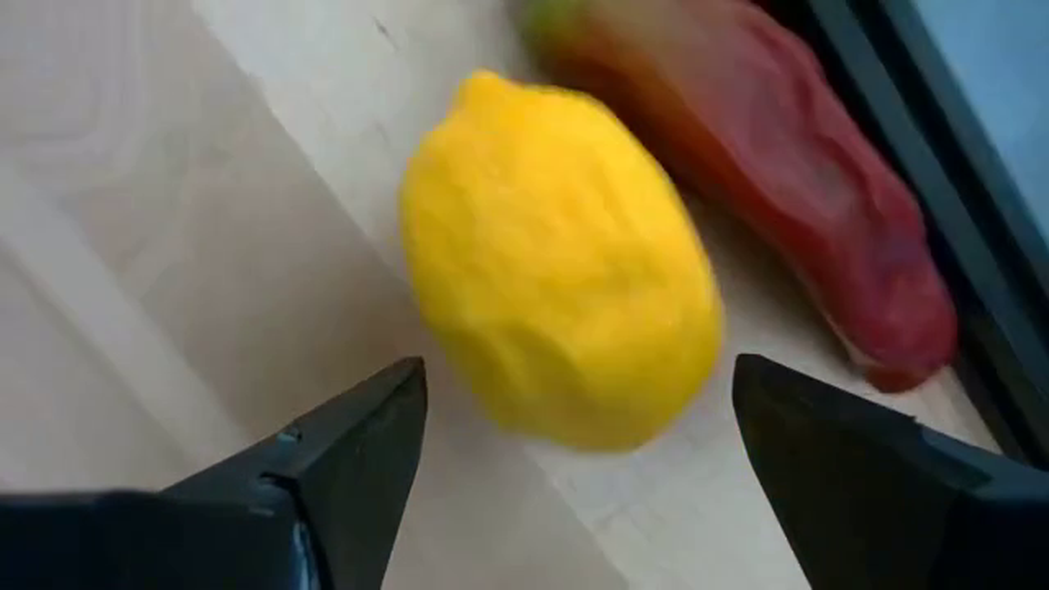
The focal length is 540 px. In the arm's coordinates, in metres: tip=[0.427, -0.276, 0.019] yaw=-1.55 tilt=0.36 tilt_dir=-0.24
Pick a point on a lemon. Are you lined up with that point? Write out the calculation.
Lemon: pixel (558, 263)
Going straight down, the gripper lands at: (575, 385)
Offset right in the image ≈ -0.008 m
Offset up in the image ≈ 0.024 m
Image right, in the arm's axes = (cos(yaw), sin(yaw)) = (cos(-1.55), sin(-1.55)) = (0.021, -1.000)
Image up, in the arm's axes = (-sin(yaw), cos(yaw)) = (1.000, 0.021)
Move = offset right · image right + offset up · image up = -0.008 · (0.021, -1.000) + 0.024 · (1.000, 0.021) = (0.024, 0.009) m
Goal = tip + move = (0.427, -0.276) + (0.024, 0.009) = (0.451, -0.267) m
Distance to move = √(0.024² + 0.009²) = 0.026 m
Lined up (within 0.02 m)? 0.026 ≥ 0.02, so no
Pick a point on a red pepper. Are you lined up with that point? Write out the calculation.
Red pepper: pixel (754, 181)
Going straight down, the gripper lands at: (575, 385)
Offset right in the image ≈ 0.027 m
Offset up in the image ≈ 0.038 m
Image right, in the arm's axes = (cos(yaw), sin(yaw)) = (cos(-1.55), sin(-1.55)) = (0.021, -1.000)
Image up, in the arm's axes = (-sin(yaw), cos(yaw)) = (1.000, 0.021)
Move = offset right · image right + offset up · image up = 0.027 · (0.021, -1.000) + 0.038 · (1.000, 0.021) = (0.039, -0.026) m
Goal = tip + move = (0.427, -0.276) + (0.039, -0.026) = (0.466, -0.302) m
Distance to move = √(0.039² + (-0.026)²) = 0.047 m
Lined up (within 0.02 m)? 0.047 ≥ 0.02, so no
